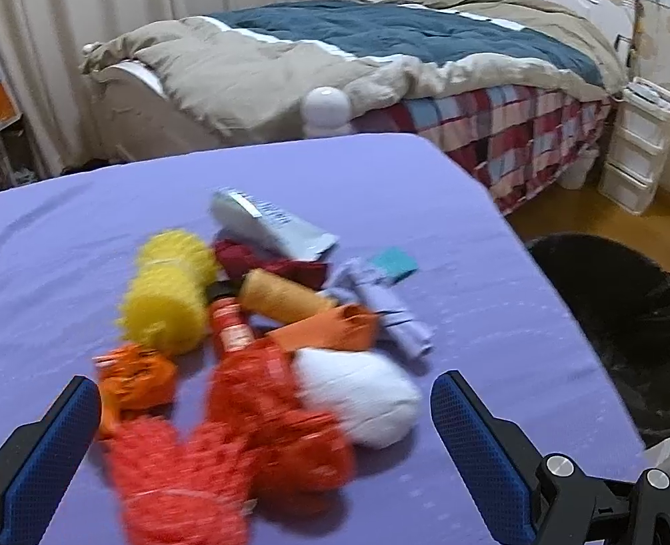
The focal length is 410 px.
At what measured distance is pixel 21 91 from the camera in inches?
50.26

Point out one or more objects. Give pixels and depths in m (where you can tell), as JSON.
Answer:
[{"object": "orange cylinder", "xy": [279, 295], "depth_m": 0.214}, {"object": "squeezed tube", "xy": [269, 221], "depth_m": 0.277}, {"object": "yellow foam net", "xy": [168, 302]}, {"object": "white wad", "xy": [351, 398], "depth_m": 0.168}]

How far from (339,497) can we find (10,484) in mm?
140

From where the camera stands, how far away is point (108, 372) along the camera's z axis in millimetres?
169

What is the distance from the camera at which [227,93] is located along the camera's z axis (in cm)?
55.9

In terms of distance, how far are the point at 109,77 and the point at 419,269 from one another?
1.220 meters

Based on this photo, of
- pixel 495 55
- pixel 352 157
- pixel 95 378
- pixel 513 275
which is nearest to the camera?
pixel 95 378

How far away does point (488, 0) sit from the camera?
1.572m

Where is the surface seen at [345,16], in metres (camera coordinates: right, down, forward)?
(0.066, -0.808, 1.122)

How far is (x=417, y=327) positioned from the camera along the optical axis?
0.216m

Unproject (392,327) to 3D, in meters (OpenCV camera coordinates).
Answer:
(0.032, 0.030, 0.221)

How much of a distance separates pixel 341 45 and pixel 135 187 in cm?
52.0

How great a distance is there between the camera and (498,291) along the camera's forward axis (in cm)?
25.9

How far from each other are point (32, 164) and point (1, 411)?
1.843 m

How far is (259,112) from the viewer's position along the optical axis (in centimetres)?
51.8

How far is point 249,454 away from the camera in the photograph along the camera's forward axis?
0.147 meters

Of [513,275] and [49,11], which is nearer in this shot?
[513,275]

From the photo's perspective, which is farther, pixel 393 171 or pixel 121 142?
pixel 121 142
